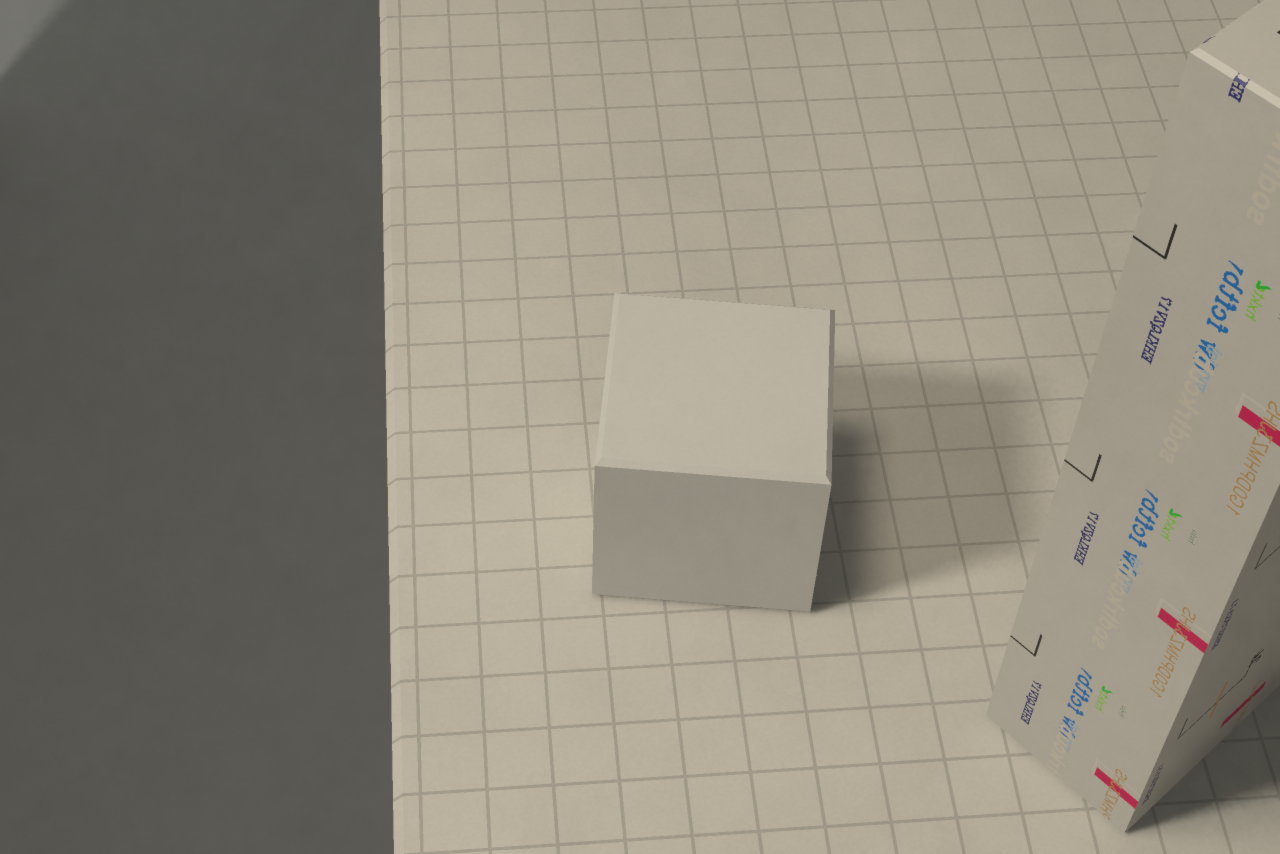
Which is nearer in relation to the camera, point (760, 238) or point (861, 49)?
point (760, 238)

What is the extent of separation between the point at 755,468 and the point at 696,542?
2.6 centimetres

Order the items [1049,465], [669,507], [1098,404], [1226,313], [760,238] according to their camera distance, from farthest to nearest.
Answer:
[760,238] → [1049,465] → [669,507] → [1098,404] → [1226,313]

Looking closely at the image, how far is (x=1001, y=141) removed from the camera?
52.4cm

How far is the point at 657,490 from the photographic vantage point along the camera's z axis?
40.1 centimetres

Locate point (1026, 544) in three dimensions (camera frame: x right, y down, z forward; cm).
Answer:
(8.3, 2.5, 44.3)

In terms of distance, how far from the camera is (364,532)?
1392mm

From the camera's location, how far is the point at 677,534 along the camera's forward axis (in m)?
0.412

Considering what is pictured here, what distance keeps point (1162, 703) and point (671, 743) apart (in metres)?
0.098

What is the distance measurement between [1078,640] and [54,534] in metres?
1.114

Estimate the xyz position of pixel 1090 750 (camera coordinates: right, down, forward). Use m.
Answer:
(0.086, 0.062, 0.393)

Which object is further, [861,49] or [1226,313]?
[861,49]

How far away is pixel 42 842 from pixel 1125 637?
39.56 inches

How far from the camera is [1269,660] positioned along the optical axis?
39.6 centimetres

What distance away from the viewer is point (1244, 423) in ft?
1.023

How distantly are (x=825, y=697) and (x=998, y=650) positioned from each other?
0.126 feet

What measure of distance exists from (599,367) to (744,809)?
117mm

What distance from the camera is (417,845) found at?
1.291ft

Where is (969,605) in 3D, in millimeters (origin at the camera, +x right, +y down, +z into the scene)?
(69, 38, 433)

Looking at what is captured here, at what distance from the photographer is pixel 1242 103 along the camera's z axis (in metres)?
0.279

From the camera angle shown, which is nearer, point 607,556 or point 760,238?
point 607,556

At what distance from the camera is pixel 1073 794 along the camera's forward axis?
405 millimetres

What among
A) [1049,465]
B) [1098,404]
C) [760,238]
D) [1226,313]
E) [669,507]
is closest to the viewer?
[1226,313]
